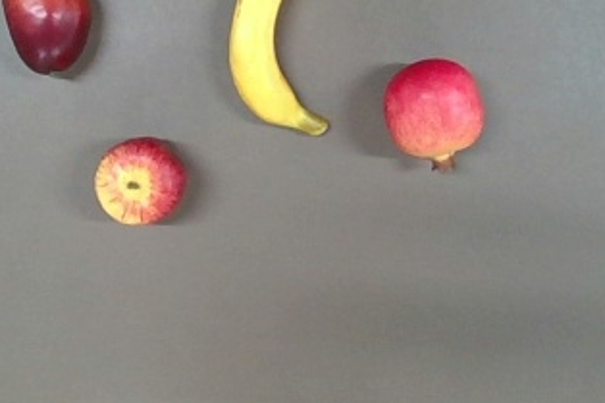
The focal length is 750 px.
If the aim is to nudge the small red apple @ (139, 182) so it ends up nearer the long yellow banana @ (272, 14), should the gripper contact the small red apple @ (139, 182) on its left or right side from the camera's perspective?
Left

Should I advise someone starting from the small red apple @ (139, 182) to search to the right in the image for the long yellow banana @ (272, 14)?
Yes

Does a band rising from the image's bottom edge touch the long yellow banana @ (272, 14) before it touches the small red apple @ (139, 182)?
No

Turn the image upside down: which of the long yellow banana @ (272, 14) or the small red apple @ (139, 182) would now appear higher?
The small red apple

